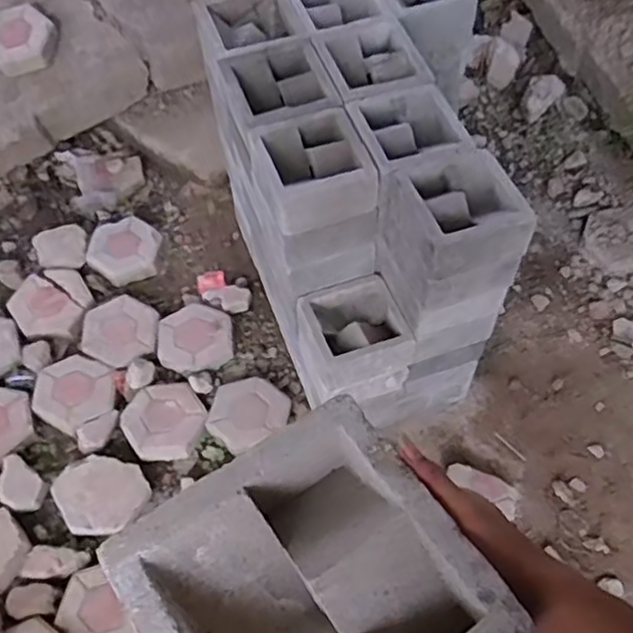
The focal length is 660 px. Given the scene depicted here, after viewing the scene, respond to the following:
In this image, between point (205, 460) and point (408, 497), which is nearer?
point (408, 497)

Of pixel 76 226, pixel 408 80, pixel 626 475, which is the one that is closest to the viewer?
pixel 408 80

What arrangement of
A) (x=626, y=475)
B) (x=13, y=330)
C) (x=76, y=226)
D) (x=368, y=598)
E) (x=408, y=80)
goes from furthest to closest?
(x=76, y=226), (x=13, y=330), (x=626, y=475), (x=408, y=80), (x=368, y=598)

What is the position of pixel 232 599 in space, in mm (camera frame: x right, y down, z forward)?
(-56, 190, 428)

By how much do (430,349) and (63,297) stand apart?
1.072m

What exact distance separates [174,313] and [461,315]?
33.31 inches

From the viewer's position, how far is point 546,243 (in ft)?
6.540

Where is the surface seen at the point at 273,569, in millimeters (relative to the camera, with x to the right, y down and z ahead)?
(-29, 172, 433)

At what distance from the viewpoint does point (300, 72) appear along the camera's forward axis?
143.8 centimetres

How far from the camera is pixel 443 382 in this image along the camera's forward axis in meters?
1.670

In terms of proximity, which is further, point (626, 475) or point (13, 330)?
point (13, 330)

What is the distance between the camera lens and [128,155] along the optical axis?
7.237 ft

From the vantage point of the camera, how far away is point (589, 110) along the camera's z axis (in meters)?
2.122

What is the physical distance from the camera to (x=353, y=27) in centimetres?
144.8

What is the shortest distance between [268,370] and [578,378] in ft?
2.841

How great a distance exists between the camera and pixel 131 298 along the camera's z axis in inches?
74.00

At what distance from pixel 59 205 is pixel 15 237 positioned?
0.541 ft

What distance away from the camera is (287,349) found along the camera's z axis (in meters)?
1.844

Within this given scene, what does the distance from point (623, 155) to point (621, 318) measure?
533 mm

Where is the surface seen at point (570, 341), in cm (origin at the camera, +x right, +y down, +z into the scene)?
(73.0, 7.8, 185.2)

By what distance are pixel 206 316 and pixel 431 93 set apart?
2.755 feet

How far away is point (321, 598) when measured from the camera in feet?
1.309

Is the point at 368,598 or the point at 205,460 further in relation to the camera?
the point at 205,460
